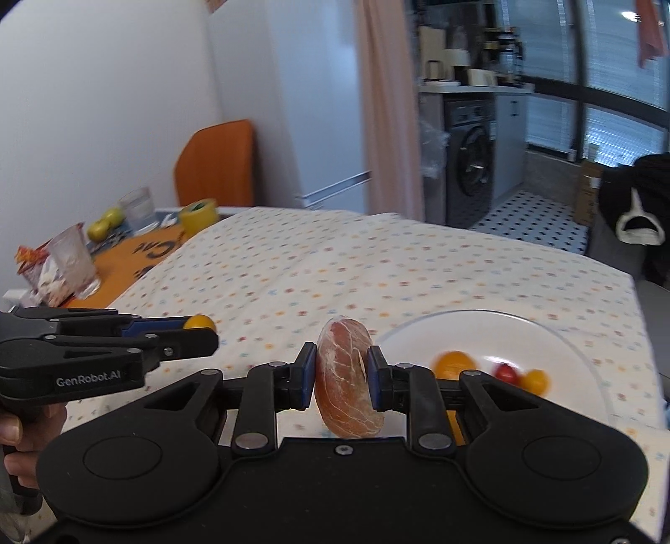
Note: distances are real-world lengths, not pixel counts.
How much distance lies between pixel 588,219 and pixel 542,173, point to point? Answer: Approx. 60.9 cm.
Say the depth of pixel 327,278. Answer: Approx. 38.9 cm.
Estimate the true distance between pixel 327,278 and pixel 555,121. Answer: Approx. 262.0 cm.
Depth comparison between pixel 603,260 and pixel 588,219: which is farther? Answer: Pixel 588,219.
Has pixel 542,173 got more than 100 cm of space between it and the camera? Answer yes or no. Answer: Yes.
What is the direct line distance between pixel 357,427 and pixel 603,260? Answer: Approx. 115.3 cm.
